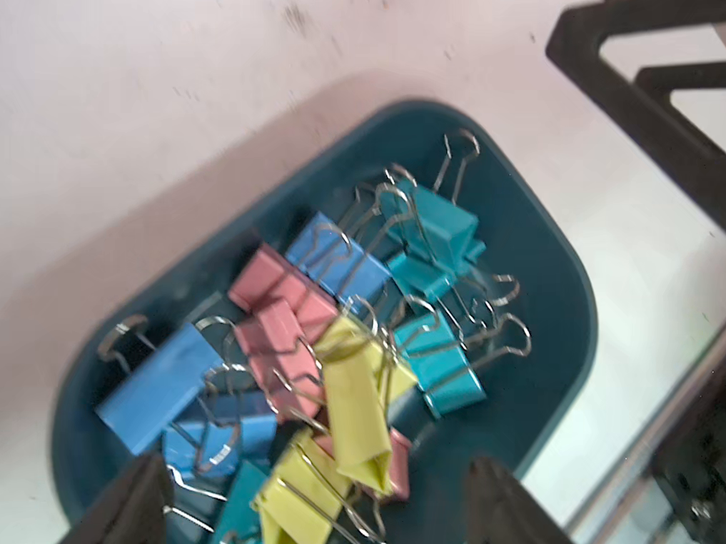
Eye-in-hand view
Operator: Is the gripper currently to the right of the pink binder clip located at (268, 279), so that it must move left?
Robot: yes
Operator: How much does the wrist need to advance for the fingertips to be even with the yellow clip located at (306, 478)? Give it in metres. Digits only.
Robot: 0.088
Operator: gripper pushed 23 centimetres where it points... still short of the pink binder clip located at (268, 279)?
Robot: no
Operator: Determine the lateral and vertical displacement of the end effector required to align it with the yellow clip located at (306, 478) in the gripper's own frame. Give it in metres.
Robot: 0.002 to the left; 0.120 down
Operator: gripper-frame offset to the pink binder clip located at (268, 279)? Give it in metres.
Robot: 0.022 to the left; 0.054 down; 0.147 forward
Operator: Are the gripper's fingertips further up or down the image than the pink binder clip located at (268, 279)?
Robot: down
